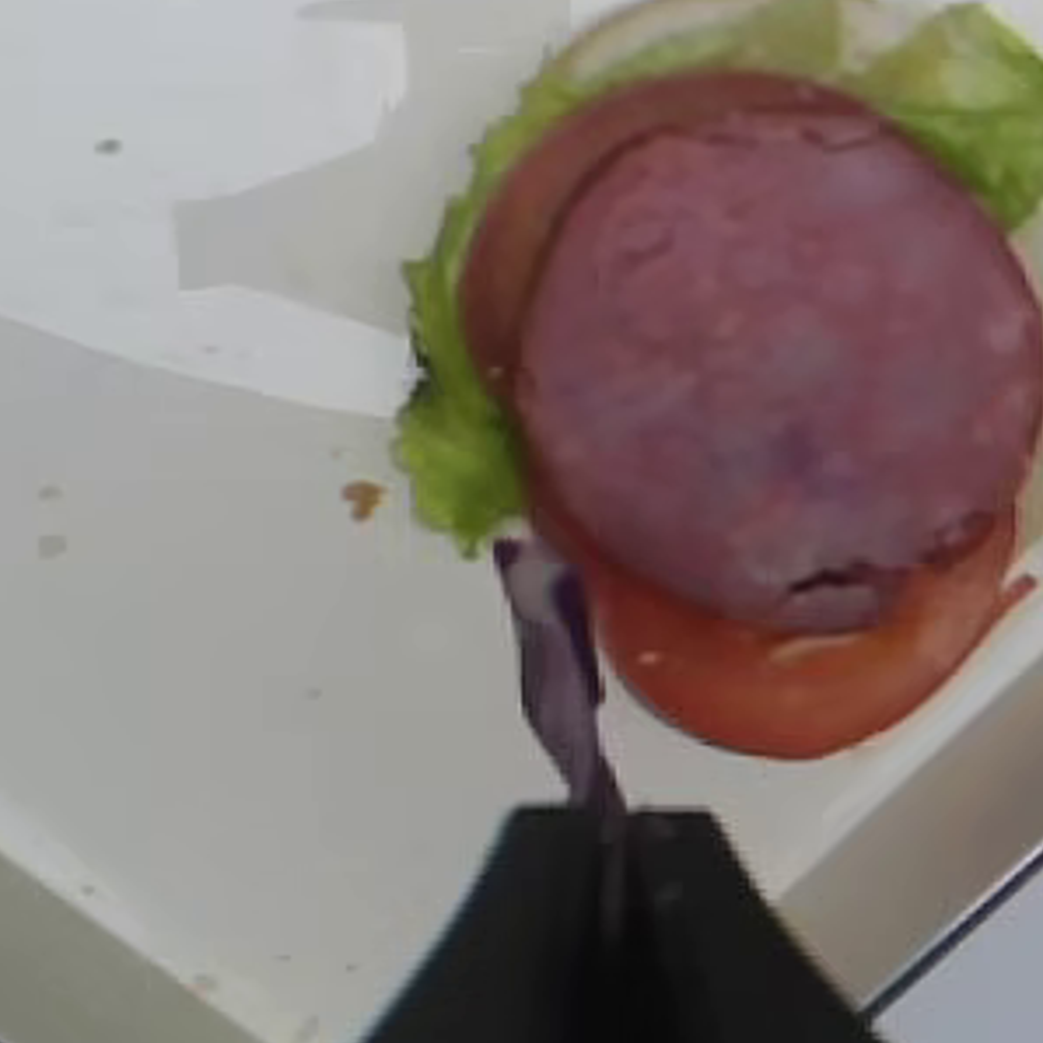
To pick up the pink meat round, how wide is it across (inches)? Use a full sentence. The pink meat round measures 2.3 inches across.
